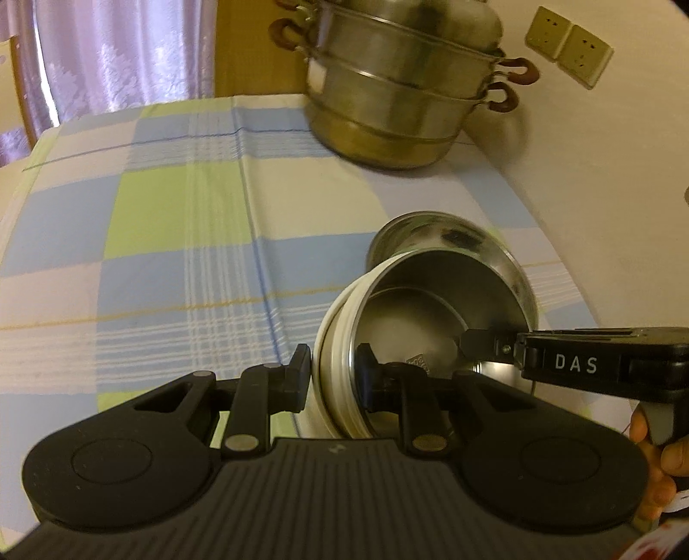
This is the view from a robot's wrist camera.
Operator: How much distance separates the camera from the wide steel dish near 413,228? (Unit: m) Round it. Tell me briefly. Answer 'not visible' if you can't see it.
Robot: Roughly 0.36 m.
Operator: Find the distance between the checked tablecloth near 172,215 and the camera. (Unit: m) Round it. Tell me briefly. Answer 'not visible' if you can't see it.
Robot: Its depth is about 0.34 m.
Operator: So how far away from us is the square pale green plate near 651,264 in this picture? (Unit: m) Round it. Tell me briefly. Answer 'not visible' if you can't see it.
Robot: not visible
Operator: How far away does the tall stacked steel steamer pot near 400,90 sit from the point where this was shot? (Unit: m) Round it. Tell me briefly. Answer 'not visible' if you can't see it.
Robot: Approximately 0.34 m.
